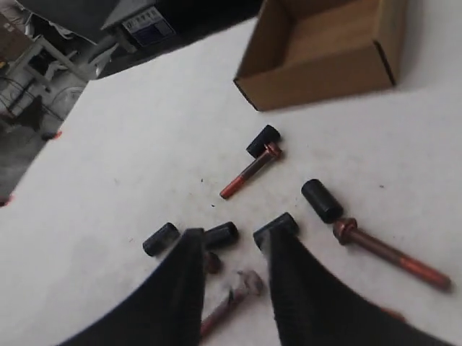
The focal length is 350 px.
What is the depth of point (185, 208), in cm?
35.1
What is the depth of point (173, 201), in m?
0.366
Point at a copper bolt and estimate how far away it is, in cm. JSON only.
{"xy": [273, 151], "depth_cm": 32.5}
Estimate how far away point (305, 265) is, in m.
0.096
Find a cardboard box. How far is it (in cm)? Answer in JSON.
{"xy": [313, 50], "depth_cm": 39.9}
